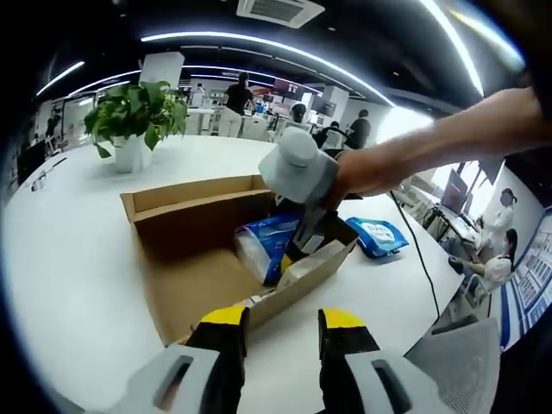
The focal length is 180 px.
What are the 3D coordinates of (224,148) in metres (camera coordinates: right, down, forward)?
(-0.274, -0.349, 0.750)

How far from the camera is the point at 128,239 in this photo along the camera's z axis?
0.769 feet

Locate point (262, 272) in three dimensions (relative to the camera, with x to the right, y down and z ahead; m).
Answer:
(-0.031, 0.066, 0.248)

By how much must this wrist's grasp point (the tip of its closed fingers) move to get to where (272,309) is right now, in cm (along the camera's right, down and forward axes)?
(-1.0, 4.4, 6.5)

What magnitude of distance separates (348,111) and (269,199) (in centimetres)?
618.3

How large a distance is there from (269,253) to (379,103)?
19.617ft

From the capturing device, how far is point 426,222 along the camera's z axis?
0.920 meters

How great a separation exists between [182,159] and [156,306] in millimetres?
556

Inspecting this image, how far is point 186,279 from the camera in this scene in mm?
219

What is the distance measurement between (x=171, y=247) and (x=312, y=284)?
0.207 metres

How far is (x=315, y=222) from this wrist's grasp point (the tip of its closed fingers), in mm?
117

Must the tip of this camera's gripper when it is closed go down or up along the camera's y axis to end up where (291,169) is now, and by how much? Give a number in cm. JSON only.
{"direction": "up", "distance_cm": 10.5}

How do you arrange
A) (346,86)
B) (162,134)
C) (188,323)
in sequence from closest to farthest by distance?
1. (188,323)
2. (162,134)
3. (346,86)

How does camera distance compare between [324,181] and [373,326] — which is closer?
[324,181]

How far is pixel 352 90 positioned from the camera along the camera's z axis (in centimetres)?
424.5

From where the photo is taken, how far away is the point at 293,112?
2.158 m

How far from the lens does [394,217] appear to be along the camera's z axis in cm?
64.2

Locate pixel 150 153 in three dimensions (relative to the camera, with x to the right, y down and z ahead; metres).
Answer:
(-0.447, -0.240, 0.450)

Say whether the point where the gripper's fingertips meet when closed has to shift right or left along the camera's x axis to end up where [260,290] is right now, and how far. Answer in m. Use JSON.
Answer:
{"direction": "left", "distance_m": 0.032}

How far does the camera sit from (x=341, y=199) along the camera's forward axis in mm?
209

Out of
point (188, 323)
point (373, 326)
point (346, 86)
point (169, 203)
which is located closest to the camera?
point (188, 323)

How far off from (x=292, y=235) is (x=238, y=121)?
9.063 ft

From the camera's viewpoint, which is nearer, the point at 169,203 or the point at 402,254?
the point at 169,203

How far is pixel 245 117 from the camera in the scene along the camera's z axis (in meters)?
2.558

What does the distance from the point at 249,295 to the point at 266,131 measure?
3.042m

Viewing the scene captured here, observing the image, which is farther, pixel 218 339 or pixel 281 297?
pixel 281 297

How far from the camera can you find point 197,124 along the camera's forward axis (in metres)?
2.441
